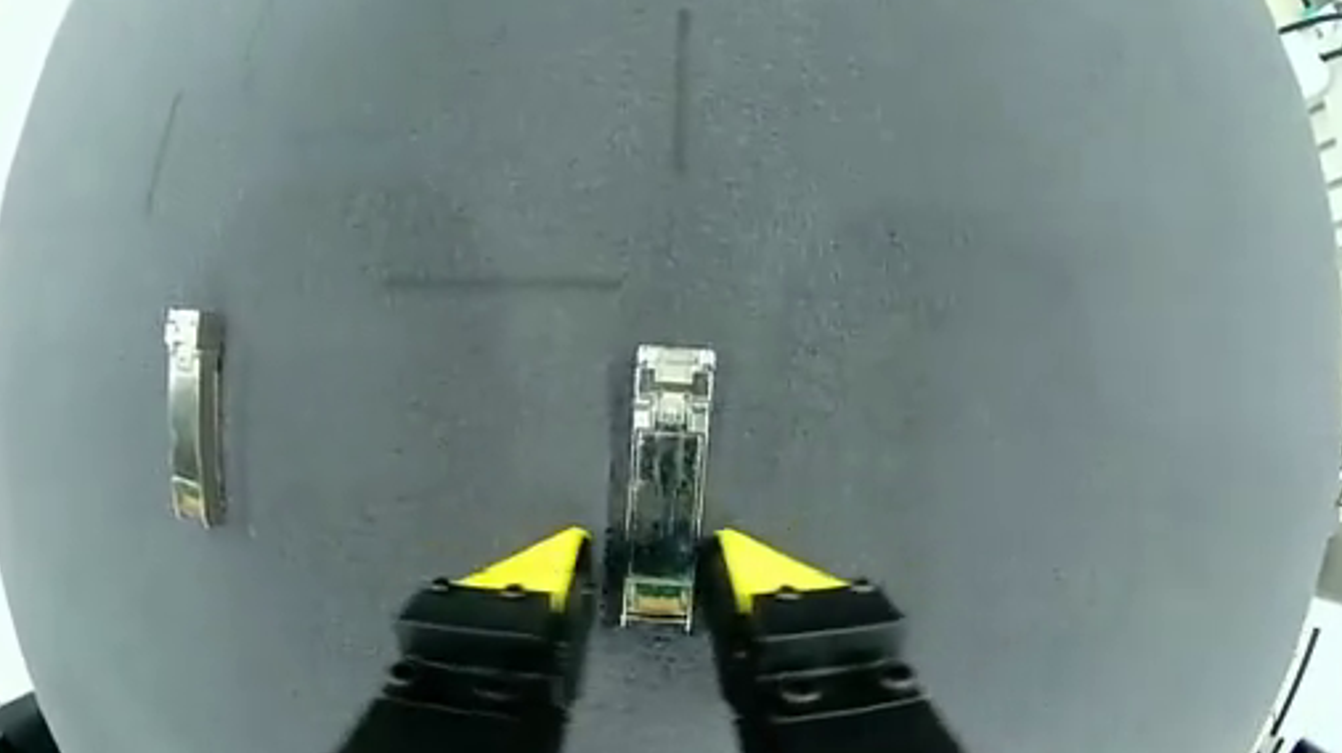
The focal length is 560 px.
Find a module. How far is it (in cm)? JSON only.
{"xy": [664, 438], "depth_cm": 10.7}
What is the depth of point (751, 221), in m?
0.115
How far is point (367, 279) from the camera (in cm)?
11.5
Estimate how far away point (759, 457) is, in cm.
11.1
